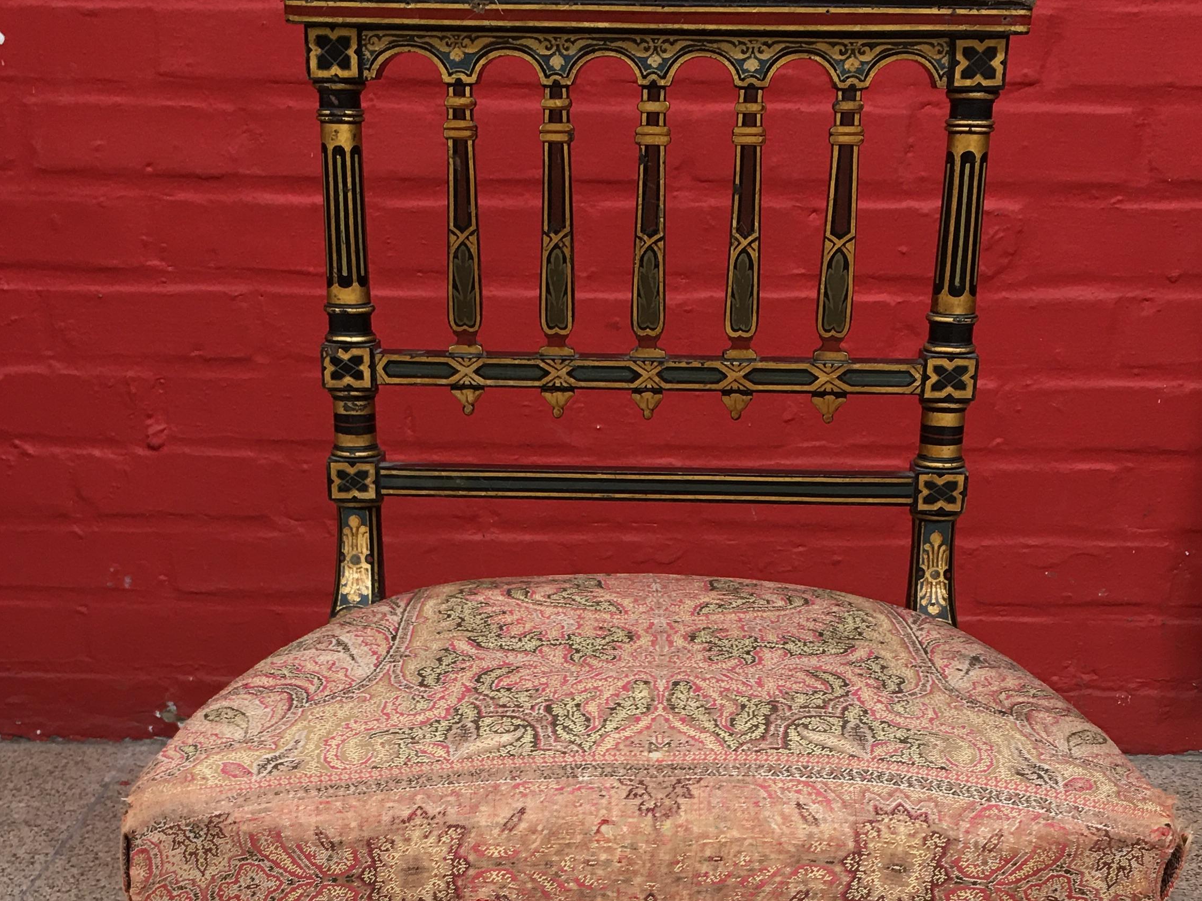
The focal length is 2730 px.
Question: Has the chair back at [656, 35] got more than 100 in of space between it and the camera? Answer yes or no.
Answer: no

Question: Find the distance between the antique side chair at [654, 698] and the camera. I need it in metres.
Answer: 1.354 m

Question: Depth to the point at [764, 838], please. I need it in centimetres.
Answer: 126.7 cm

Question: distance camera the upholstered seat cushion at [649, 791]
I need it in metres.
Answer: 1.282 m

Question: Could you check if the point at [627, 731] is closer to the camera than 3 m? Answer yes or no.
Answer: yes

